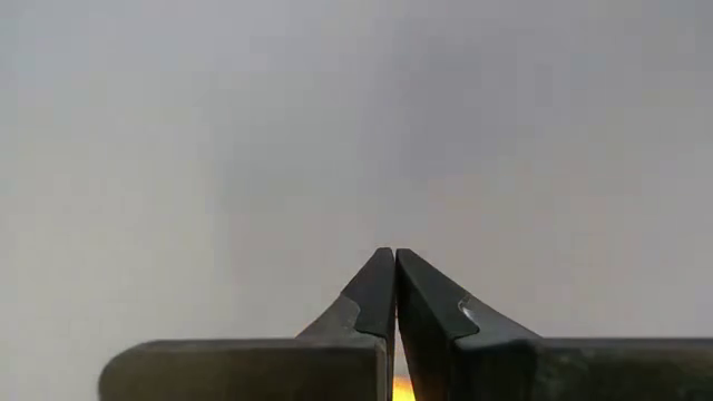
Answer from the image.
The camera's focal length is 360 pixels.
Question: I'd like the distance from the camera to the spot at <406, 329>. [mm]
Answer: approximately 89 millimetres

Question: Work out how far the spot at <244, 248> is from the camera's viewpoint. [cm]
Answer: approximately 15.5 centimetres

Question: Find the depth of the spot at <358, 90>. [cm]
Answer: approximately 13.3 centimetres

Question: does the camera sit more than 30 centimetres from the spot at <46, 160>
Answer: no

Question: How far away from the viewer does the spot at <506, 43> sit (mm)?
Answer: approximately 130 millimetres

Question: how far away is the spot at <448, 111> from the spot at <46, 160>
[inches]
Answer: approximately 6.0 inches

